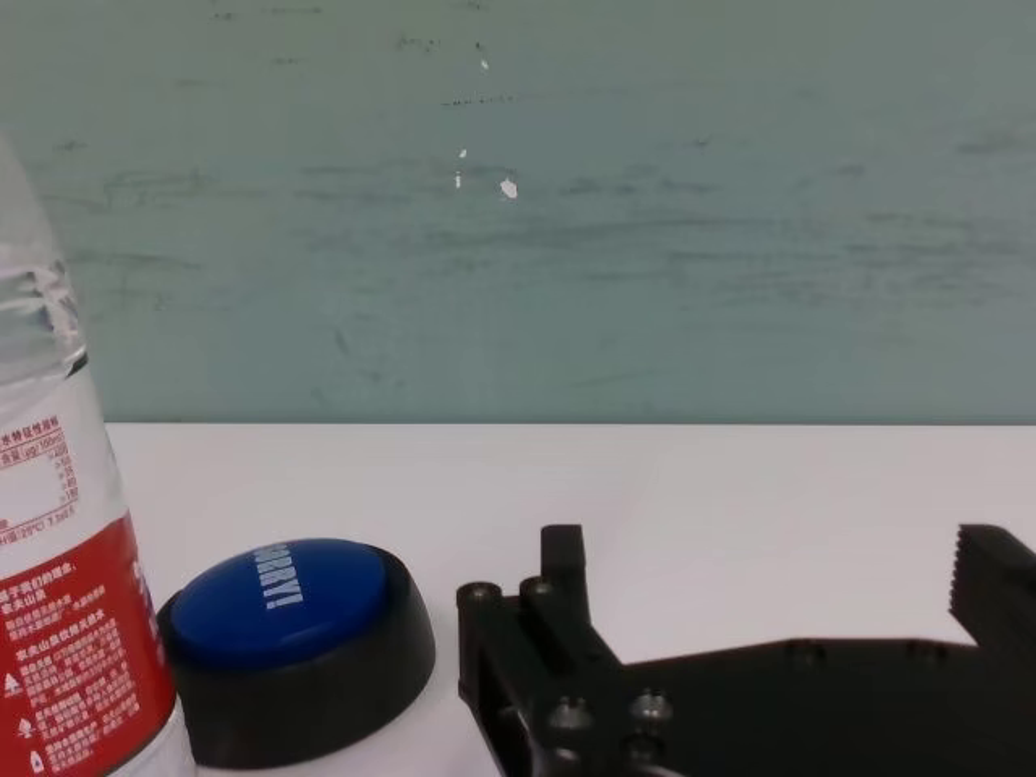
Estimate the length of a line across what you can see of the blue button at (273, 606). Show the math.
Real span ~ 6.1 cm
Edge pixels: (175, 631), (384, 578)
Apparent span = sqrt((384 - 175)**2 + (631 - 578)**2) = 216 px
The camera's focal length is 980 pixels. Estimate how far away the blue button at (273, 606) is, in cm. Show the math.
Distance from the camera = focal length * real span / apparent span = 980 * 6.1 / 216 = 27.7 cm
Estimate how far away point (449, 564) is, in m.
0.382
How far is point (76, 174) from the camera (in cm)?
54.1
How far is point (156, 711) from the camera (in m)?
0.234
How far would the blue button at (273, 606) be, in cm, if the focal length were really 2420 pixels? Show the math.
Distance from the camera = focal length * real span / apparent span = 2420 * 6.1 / 216 = 68.3 cm
